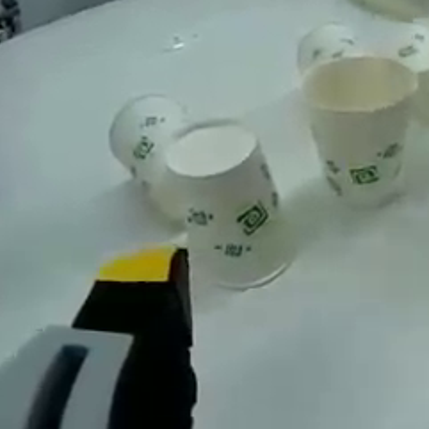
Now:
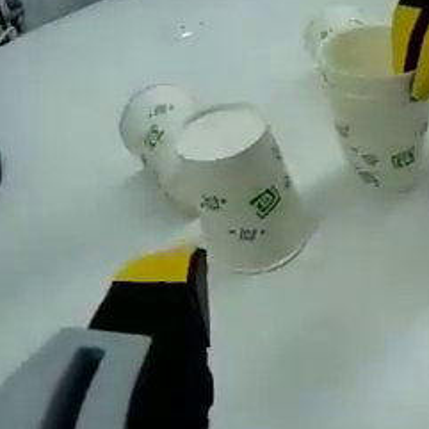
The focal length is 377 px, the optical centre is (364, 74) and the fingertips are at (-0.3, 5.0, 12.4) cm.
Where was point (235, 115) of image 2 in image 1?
[226, 132]
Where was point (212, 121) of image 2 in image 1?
[203, 137]
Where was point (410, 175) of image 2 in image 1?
[396, 192]
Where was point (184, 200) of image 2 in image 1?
[172, 213]
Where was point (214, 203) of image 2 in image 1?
[201, 218]
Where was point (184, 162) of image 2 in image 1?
[173, 176]
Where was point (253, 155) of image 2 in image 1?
[242, 173]
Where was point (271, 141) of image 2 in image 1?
[260, 159]
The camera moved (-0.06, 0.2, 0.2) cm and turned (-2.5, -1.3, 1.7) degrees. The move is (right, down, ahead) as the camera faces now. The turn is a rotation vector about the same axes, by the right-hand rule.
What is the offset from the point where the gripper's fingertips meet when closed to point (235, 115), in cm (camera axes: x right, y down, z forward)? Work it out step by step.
Same point in image 1: (226, 132)
Lens distortion: small
Corrected for the turn = (226, 132) rotated by (2.5, 1.3, -1.7) degrees = (238, 119)
Disparity in y = 119 - 115 = 4 px, too small to triangulate
Estimated depth ~ 20.2 cm
Right of the camera ~ -7.2 cm
Down from the camera ~ 2.3 cm
Offset = (right, down, depth) - fingertips = (-7.2, 2.3, 20.2) - (-0.3, 5.0, 12.4) = (-6.9, -2.7, 7.8) cm
Between the fingers? no
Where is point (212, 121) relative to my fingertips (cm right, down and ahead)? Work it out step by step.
Same point in image 1: (203, 137)
Lens distortion: too large to triangulate
Estimated depth ~ 19.6 cm
Right of the camera ~ -8.4 cm
Down from the camera ~ 2.6 cm
Offset = (right, down, depth) - fingertips = (-8.4, 2.6, 19.6) - (-0.3, 5.0, 12.4) = (-8.1, -2.4, 7.2) cm
Between the fingers? no
